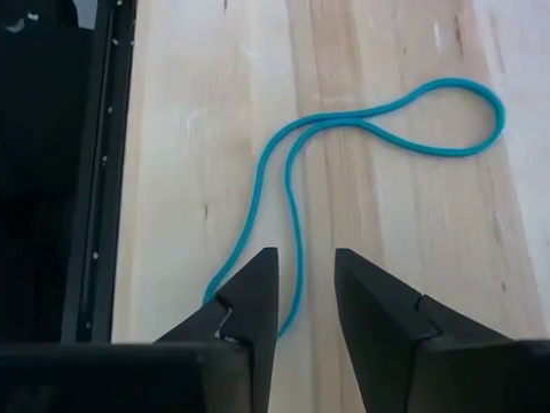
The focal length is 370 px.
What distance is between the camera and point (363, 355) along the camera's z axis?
82 mm

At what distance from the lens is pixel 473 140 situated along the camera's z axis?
125 mm

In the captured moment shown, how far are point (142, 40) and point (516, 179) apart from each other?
159 millimetres

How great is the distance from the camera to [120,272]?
0.458ft

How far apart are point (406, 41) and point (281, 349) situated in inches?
4.72

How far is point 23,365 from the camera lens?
3.5 cm

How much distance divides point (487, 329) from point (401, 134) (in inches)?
3.28

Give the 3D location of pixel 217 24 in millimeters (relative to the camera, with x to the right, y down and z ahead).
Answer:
(-25, -78, 160)

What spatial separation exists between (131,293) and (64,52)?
11.9 cm

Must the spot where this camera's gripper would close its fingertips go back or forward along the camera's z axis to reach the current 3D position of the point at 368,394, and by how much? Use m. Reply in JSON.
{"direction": "back", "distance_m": 0.029}

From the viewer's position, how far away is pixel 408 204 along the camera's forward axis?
0.124 meters

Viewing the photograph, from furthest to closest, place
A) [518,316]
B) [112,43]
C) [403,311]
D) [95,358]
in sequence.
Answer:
[112,43]
[518,316]
[403,311]
[95,358]

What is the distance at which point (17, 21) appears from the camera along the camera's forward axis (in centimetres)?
18.5

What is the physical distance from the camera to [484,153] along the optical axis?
124mm

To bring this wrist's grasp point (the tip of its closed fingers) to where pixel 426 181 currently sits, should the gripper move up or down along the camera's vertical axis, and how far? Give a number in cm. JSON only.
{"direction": "up", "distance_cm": 2.6}

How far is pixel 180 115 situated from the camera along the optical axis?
0.497ft

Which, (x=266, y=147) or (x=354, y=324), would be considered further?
(x=266, y=147)

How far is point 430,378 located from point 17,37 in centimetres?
22.5

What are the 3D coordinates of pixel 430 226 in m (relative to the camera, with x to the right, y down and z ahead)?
(0.051, 0.007, 0.121)

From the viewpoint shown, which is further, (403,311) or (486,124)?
(486,124)

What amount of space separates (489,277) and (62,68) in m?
0.194

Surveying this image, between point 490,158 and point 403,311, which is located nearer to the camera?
point 403,311

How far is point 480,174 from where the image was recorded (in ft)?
0.400

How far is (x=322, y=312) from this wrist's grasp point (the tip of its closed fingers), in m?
0.021

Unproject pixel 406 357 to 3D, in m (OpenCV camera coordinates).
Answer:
(0.022, 0.025, 0.062)

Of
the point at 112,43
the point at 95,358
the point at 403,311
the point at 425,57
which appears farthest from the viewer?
the point at 112,43

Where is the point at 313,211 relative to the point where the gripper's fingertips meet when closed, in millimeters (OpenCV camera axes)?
(2, -16, 21)
